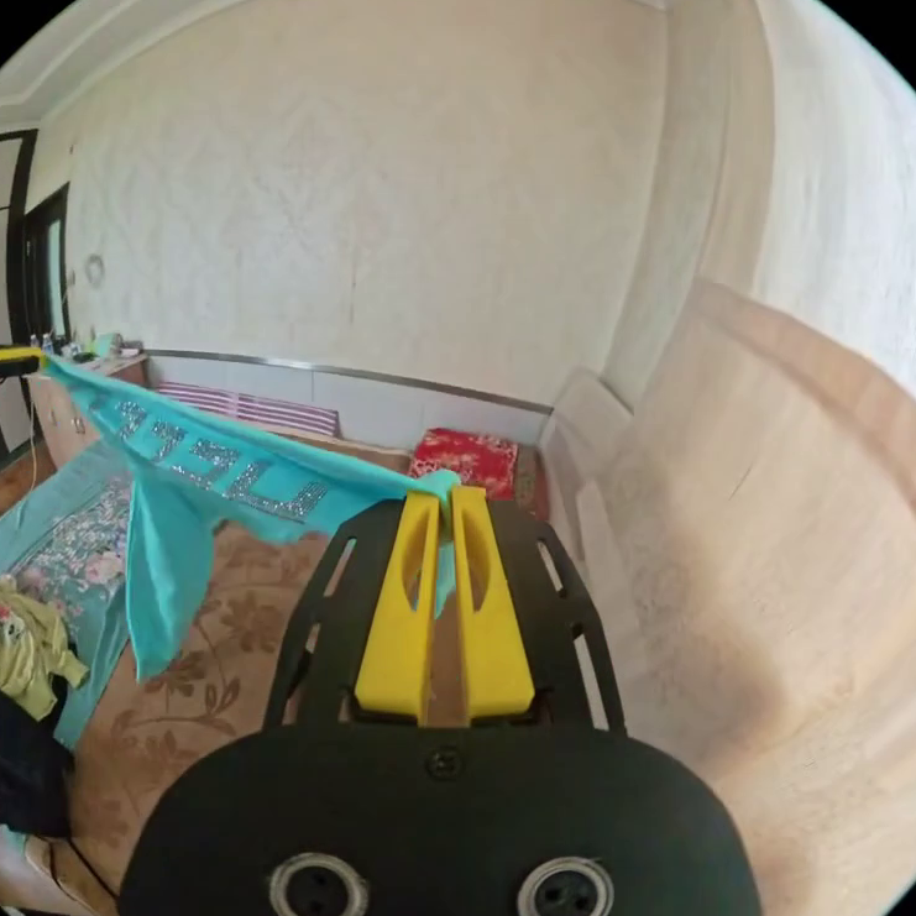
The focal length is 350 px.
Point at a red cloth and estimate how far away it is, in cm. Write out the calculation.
Location: (487, 462)
Edge pixels: (417, 447), (514, 472)
Span in pixels = √((514 − 417)² + (472 − 447)²) = 100 px
Physical span ≈ 38.5 cm
Depth = focal length × physical span ÷ span in pixels = 350 × 38.5 ÷ 100 = 134.8 cm
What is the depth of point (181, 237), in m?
1.168
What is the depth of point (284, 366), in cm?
150.3
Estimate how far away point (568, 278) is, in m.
1.133
